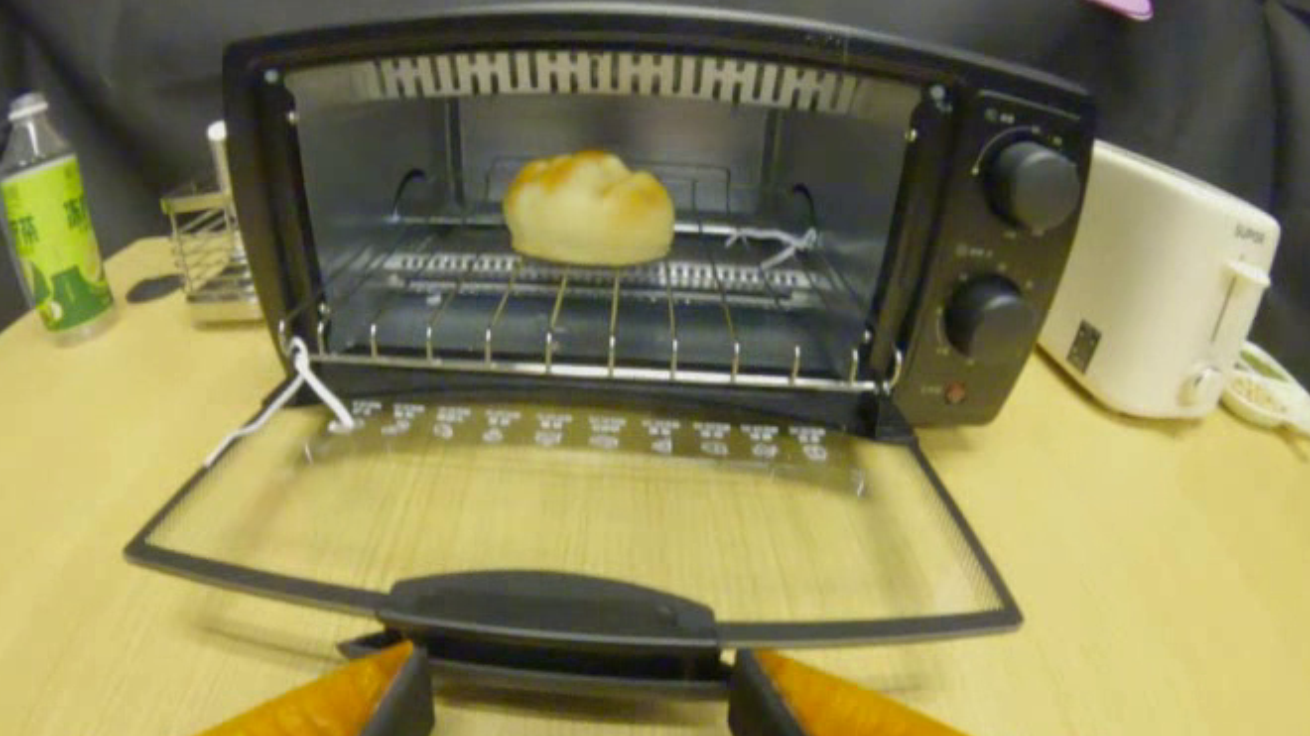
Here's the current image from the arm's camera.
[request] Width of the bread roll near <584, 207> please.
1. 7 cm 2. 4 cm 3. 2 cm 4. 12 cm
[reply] 1. 7 cm
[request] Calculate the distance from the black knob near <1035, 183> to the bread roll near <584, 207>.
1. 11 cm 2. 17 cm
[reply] 2. 17 cm
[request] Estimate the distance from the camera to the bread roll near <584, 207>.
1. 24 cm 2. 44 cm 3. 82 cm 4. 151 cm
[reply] 1. 24 cm
